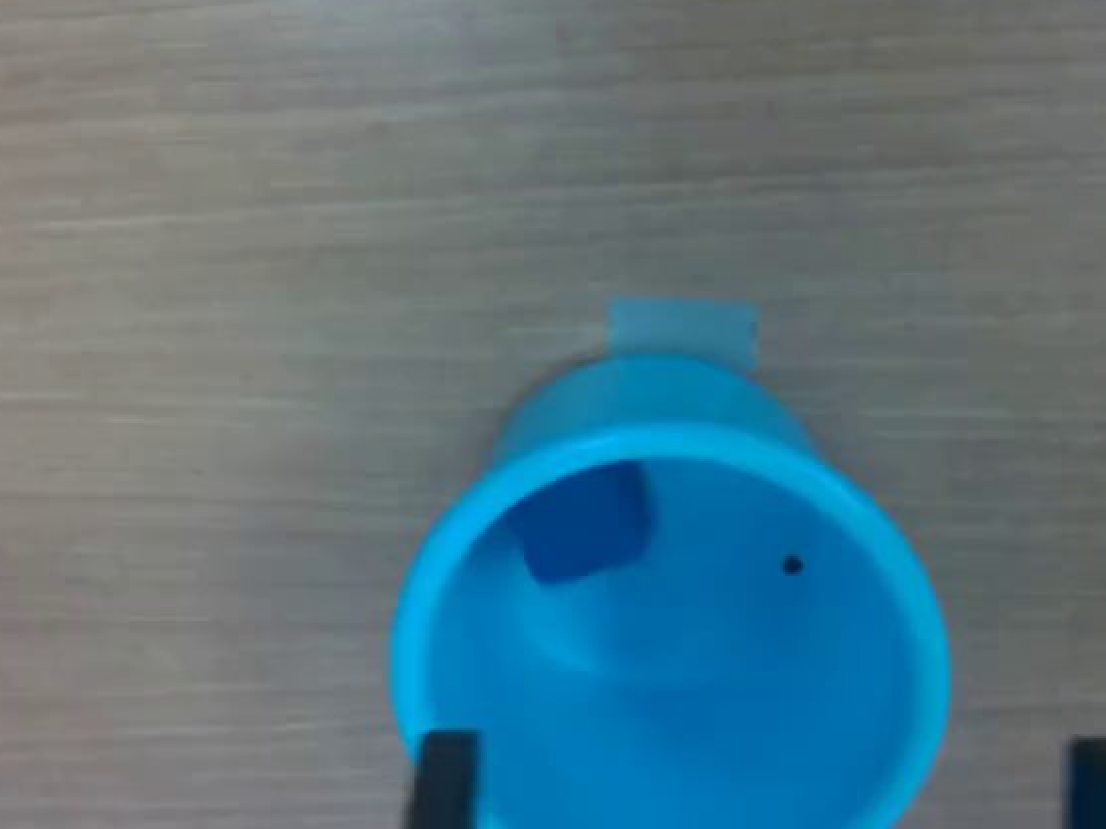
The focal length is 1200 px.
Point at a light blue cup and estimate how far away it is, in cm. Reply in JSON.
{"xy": [742, 669], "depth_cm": 28.0}
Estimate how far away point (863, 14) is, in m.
0.252
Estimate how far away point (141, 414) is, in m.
0.289
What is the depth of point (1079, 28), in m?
0.250
